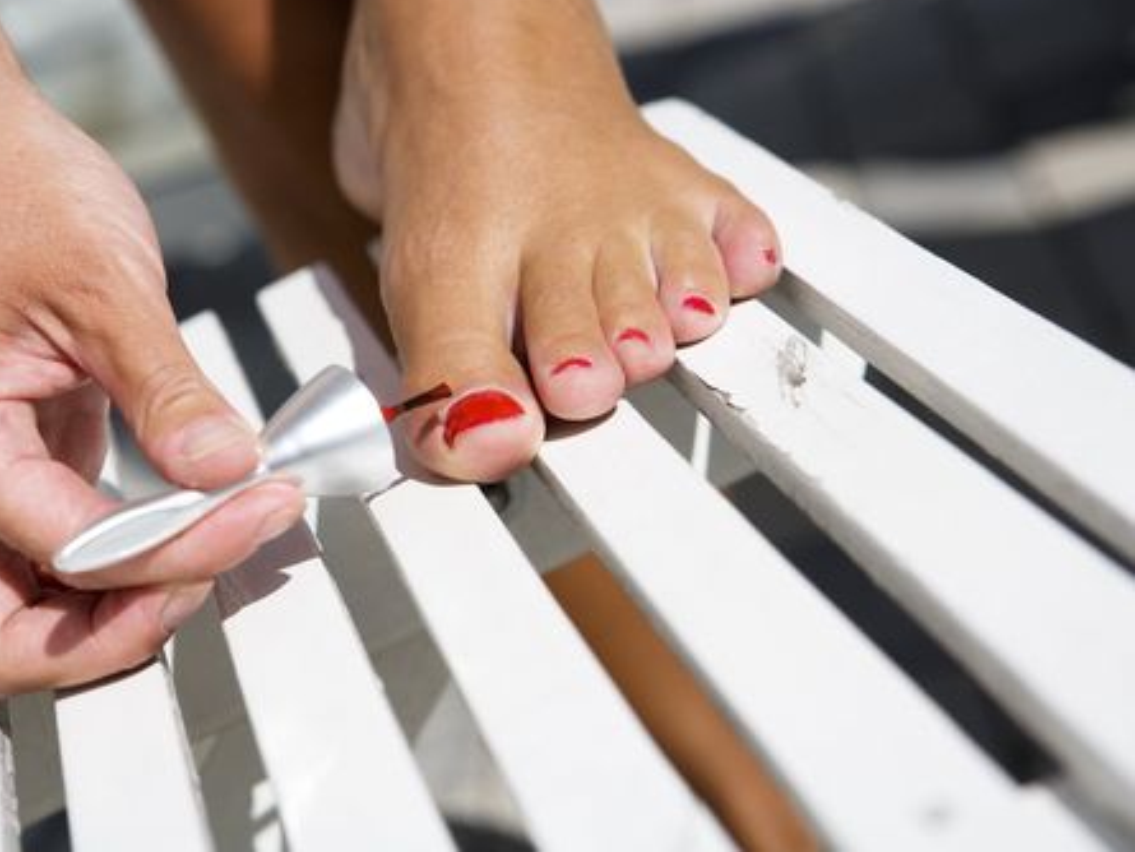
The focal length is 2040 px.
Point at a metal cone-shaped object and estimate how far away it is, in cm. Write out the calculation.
Pixel: (289, 450)
Edges: (54, 565), (381, 414)
Apparent size = sqrt((381 - 54)**2 + (565 - 414)**2) = 360 px
Real size ~ 6.3 cm
Distance = focal length * real size / apparent size = 2040 * 6.3 / 360 = 35.7 cm
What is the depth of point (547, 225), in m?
0.42
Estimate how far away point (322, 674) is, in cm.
35.2
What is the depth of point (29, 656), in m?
0.36
